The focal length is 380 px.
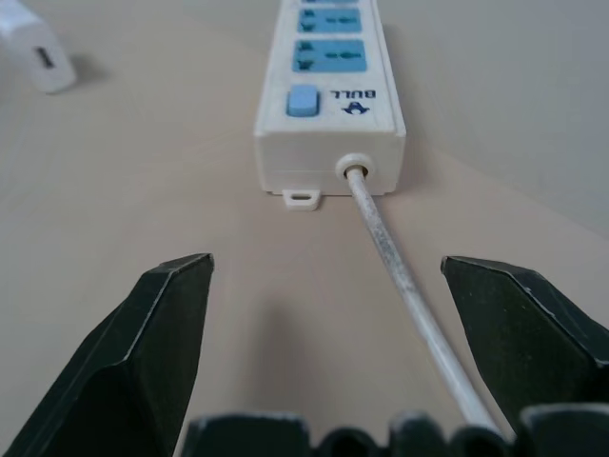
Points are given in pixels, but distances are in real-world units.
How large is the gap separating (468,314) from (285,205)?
0.085m

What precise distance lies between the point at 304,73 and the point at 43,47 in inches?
5.94

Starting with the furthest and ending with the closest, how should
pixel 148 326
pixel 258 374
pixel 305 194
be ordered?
pixel 305 194
pixel 258 374
pixel 148 326

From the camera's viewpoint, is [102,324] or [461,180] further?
[461,180]

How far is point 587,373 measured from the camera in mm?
58

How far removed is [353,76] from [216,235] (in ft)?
0.287

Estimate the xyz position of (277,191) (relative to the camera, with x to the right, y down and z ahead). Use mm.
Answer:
(-9, -15, 156)

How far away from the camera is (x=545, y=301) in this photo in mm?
67

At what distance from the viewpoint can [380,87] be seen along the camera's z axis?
153 millimetres

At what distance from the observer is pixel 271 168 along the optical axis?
0.147 m

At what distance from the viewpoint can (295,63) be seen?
6.46 inches

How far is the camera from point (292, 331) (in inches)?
4.72

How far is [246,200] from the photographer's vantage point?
0.513 feet

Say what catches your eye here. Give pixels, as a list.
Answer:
- cord (399, 278)

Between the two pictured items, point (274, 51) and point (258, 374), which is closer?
point (258, 374)

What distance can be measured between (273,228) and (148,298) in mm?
82

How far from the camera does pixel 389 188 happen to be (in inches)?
5.93

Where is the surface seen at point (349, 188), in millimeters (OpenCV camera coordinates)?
(19, -15, 142)
